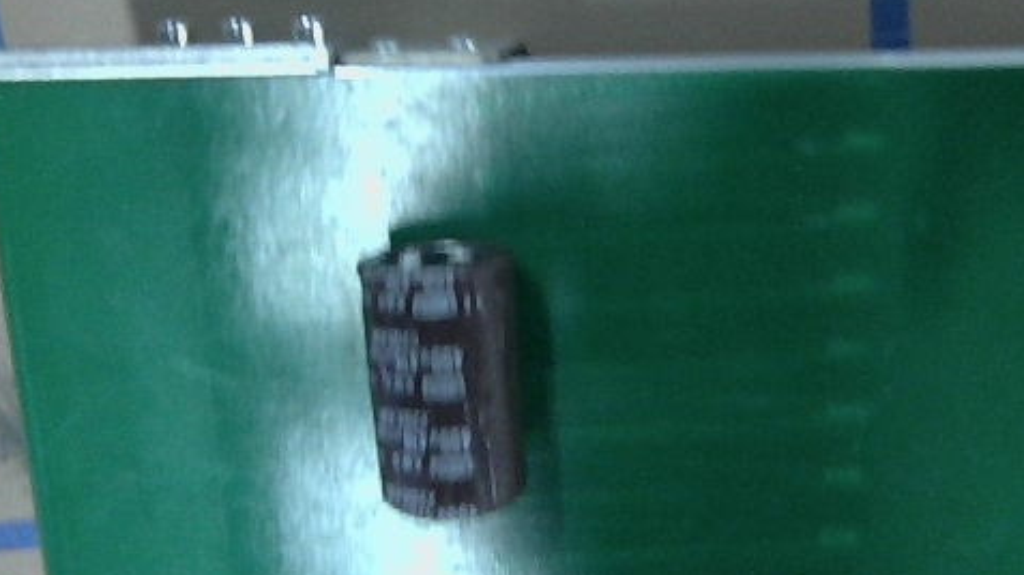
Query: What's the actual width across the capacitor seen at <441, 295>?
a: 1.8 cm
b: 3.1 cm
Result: b: 3.1 cm
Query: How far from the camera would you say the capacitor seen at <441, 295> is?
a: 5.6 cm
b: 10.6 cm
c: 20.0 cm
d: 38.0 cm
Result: c: 20.0 cm
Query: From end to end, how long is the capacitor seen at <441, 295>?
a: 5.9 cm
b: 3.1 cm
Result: a: 5.9 cm
